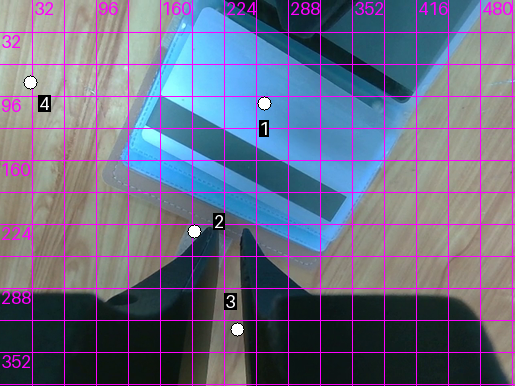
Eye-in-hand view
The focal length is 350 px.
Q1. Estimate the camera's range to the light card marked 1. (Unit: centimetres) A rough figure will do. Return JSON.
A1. {"estimate_cm": 13}

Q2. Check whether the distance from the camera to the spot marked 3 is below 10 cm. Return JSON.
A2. {"estimate": false}

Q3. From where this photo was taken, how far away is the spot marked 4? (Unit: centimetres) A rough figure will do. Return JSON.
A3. {"estimate_cm": 13}

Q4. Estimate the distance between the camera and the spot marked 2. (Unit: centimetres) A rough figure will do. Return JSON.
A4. {"estimate_cm": 16}

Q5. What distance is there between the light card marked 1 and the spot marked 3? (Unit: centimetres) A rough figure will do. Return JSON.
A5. {"estimate_cm": 11}

